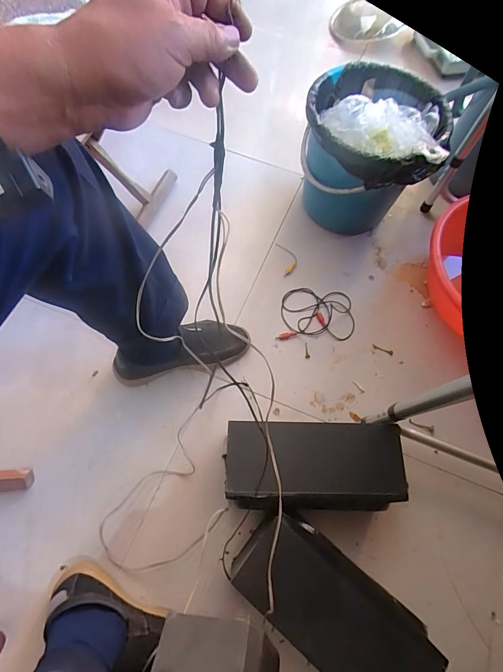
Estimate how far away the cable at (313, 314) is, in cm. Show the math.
Endpoints: (280, 309), (354, 318)
Physical size ~ 16.3 cm
Size in pixels = sqrt((354 - 280)**2 + (318 - 309)**2) = 75 px
Focal length ~ 350 px
Depth = focal length * physical size / size in pixels = 350 * 16.3 / 75 = 76.1 cm
